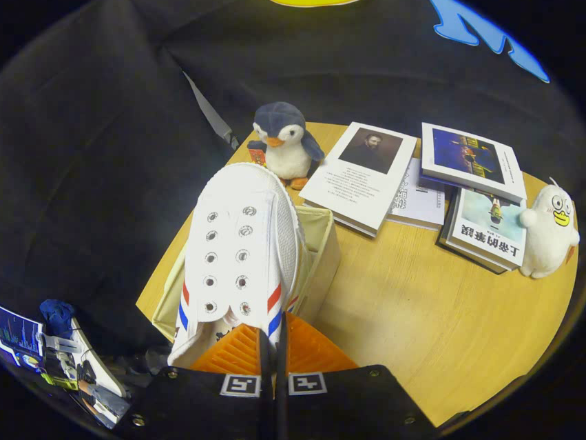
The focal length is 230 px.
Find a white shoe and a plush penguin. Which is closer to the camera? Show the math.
White shoe: at (244, 248), depth: about 13.2 cm
Plush penguin: at (286, 143), depth: about 41.5 cm
Depths: 13.2 < 41.5
Closer to the camera: white shoe
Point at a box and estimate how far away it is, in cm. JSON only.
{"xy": [317, 218], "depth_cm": 29.7}
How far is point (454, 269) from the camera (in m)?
0.320
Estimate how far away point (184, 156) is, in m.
0.963
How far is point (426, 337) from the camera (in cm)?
28.0
